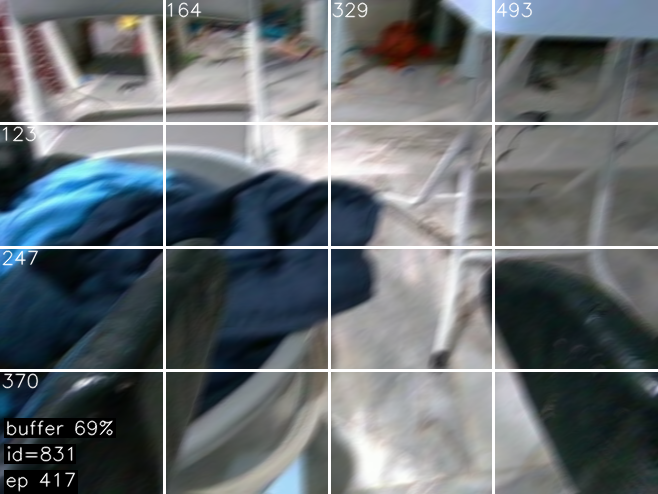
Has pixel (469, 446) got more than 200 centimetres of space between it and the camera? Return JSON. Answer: {"estimate": false}
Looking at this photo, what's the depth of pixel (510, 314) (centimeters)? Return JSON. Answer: {"estimate_cm": 9.2}
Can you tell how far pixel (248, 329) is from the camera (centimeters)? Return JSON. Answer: {"estimate_cm": 25.1}
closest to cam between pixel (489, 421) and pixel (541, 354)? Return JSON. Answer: {"estimate": "pixel (541, 354)"}
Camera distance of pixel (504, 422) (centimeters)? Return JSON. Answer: {"estimate_cm": 86.3}
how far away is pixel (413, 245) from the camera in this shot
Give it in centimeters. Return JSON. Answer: {"estimate_cm": 121.6}
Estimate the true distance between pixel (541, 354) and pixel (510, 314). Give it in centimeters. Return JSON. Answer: {"estimate_cm": 1.3}
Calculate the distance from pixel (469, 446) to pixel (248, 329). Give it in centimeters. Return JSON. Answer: {"estimate_cm": 74.4}
